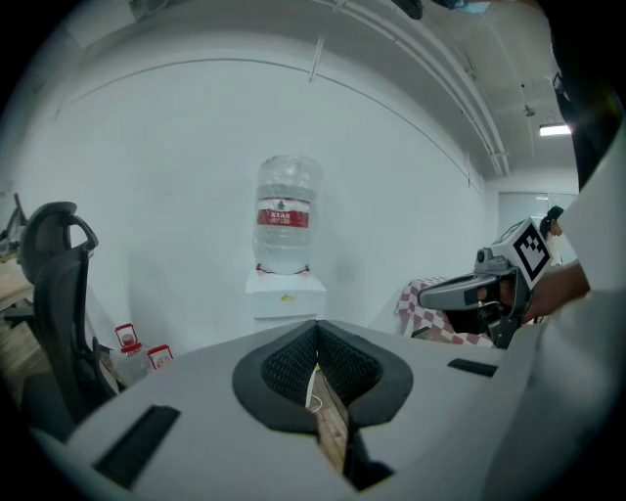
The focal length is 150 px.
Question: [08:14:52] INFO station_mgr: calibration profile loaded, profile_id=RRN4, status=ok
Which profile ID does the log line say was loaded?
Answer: The log line says profile RRN4 was loaded.

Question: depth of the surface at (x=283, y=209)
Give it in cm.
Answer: 48.2 cm.

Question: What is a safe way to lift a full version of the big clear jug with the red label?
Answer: Use both hands, bend knees

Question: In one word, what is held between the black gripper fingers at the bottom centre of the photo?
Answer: Nothing

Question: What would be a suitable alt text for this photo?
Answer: A fisheye view from a gripper facing a white wall, with a water cooler in the middle and an office chair on the left.

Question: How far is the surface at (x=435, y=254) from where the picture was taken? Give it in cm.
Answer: 122.2 cm.

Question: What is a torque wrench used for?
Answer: It is used to tighten a nut or bolt to a specific torque.

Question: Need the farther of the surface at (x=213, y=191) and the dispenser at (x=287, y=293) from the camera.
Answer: The surface at (x=213, y=191).

